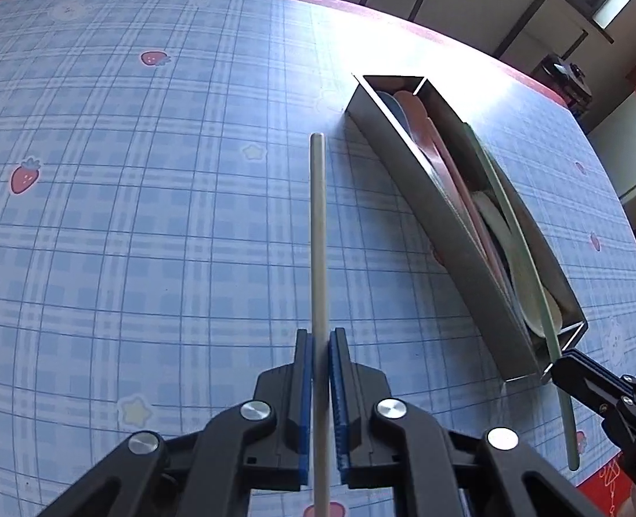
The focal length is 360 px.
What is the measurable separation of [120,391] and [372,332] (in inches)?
6.05

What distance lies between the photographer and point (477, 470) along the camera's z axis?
0.064 m

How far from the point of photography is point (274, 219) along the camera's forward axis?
0.236 metres

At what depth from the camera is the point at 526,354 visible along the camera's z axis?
0.210 meters

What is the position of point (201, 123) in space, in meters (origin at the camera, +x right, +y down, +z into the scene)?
(-0.088, -0.102, 0.250)

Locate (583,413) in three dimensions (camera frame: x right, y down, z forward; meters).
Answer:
(0.258, 0.152, 0.254)

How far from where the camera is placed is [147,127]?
23.3 cm

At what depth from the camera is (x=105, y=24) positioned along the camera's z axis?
269 mm

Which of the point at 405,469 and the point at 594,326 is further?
the point at 594,326

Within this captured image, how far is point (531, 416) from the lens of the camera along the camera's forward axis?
0.770ft

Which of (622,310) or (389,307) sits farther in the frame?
(622,310)

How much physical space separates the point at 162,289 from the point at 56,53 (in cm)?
27.5

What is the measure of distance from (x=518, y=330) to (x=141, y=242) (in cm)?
24.8

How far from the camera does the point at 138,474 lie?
0.181 feet

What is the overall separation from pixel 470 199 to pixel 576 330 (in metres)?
0.146

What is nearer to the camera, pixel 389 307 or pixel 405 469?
pixel 405 469

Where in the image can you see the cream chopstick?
[318, 241]

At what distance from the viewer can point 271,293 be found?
0.213m
